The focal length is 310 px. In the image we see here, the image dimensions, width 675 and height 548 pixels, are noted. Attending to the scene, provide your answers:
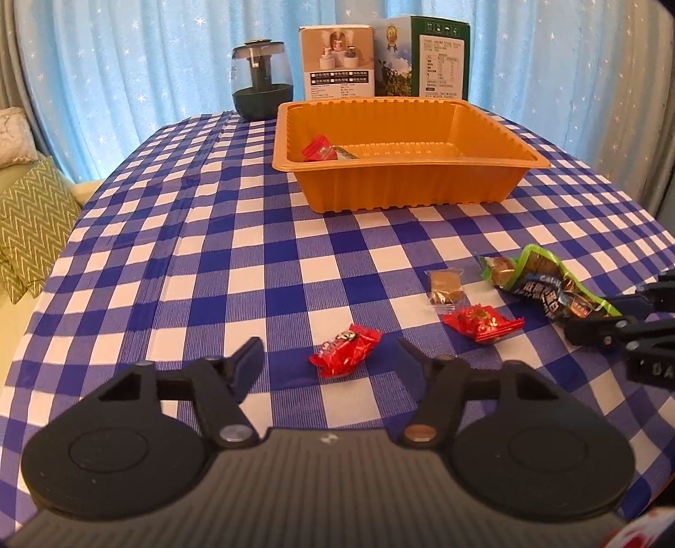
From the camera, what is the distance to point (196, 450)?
0.051m

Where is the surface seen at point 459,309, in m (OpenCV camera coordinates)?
(0.090, 0.029, 0.201)

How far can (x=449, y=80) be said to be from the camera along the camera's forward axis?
46.9 cm

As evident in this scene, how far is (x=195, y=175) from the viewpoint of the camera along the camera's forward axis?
0.378m

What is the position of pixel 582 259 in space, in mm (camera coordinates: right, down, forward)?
(248, -7, 232)

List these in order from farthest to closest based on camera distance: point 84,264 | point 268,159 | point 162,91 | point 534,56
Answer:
1. point 162,91
2. point 534,56
3. point 268,159
4. point 84,264

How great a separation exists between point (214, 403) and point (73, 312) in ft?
0.796

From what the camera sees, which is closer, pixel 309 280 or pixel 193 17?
pixel 309 280

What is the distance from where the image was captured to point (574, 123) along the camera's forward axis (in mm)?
722

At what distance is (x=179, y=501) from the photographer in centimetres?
3.8

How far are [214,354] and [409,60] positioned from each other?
52.9 centimetres

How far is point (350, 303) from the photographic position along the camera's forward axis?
21.5 cm

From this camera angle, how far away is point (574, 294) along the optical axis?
0.539 feet

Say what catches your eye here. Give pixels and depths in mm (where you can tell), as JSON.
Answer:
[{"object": "long green-edged snack bag", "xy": [544, 283], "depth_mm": 174}, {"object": "red candy", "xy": [344, 350], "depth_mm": 165}, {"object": "zigzag cushion", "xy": [30, 219]}, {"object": "red packet", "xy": [317, 149], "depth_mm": 280}, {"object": "orange tray", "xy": [405, 186], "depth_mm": 274}, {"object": "brown candy", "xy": [445, 287], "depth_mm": 204}]

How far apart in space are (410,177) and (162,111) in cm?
96.0

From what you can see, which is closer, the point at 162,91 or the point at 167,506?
the point at 167,506

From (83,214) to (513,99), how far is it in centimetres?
108.4

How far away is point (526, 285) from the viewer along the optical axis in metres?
0.184
